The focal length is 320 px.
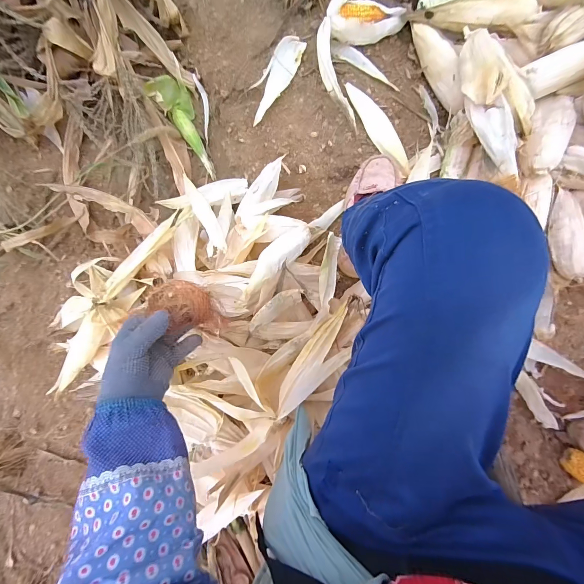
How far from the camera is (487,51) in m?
0.51

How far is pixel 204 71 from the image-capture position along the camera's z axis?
76.0cm

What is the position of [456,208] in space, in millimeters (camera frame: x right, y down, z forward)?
(107, -54, 204)

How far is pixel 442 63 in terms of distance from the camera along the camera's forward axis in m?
0.61

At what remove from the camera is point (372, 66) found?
64.4 centimetres

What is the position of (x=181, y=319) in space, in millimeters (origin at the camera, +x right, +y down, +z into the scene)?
(-132, 33, 378)

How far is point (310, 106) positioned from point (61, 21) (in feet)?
2.09

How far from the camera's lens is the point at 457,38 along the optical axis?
640mm

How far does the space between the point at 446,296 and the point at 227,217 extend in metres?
0.55

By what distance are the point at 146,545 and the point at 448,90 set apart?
840 millimetres

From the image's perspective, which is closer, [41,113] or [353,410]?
[353,410]

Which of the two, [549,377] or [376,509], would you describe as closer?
[376,509]

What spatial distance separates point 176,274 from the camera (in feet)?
2.04

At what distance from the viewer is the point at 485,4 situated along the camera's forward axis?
598 millimetres

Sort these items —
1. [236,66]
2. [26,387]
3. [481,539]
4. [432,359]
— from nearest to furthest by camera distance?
[432,359] < [481,539] < [236,66] < [26,387]

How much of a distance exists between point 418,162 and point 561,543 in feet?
1.91

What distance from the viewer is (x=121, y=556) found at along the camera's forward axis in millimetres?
267

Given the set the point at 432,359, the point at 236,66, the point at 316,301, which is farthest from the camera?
the point at 236,66

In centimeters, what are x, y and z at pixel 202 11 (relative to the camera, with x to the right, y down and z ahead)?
(-20.9, -65.7, 73.7)

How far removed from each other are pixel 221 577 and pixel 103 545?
1.915 ft

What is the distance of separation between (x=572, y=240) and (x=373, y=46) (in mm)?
549

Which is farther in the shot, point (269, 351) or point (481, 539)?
point (269, 351)

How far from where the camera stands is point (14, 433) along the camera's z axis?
77.7 centimetres
